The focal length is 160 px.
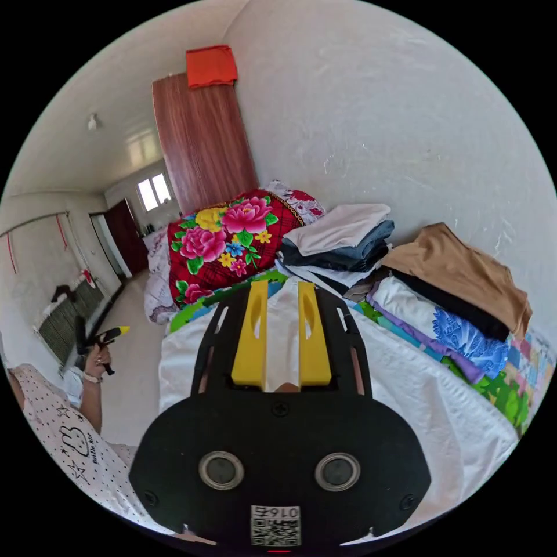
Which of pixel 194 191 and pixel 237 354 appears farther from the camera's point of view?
pixel 194 191

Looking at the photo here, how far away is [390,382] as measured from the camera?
0.971 feet

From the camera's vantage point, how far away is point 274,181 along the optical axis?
1.14 m

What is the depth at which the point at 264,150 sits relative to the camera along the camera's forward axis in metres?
1.16

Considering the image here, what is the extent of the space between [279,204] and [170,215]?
4.27 meters

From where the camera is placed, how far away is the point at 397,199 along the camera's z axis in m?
0.59

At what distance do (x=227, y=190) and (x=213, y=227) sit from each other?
2.468 feet

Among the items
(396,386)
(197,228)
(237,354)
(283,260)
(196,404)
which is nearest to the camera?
(196,404)

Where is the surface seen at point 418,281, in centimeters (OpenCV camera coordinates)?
(38.7, -1.1, 36.7)

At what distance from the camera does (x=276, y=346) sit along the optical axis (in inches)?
18.73

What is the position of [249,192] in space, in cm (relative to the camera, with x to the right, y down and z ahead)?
(-22.3, -65.1, 103.9)

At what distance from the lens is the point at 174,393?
1.336 ft

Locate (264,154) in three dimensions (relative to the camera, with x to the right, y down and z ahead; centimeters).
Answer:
(-15.3, -117.0, 119.4)

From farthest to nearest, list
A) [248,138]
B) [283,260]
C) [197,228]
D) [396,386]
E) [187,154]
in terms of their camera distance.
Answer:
1. [248,138]
2. [187,154]
3. [197,228]
4. [283,260]
5. [396,386]

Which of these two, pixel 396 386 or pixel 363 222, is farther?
pixel 363 222

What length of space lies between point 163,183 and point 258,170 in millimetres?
3874

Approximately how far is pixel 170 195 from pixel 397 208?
5.05 metres

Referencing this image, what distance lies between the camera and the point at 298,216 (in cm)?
88.2

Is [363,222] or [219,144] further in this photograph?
[219,144]

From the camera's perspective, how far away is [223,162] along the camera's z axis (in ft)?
4.01

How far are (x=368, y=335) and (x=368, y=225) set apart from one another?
367 mm

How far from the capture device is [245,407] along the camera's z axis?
0.149 ft

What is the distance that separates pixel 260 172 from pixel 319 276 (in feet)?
4.57
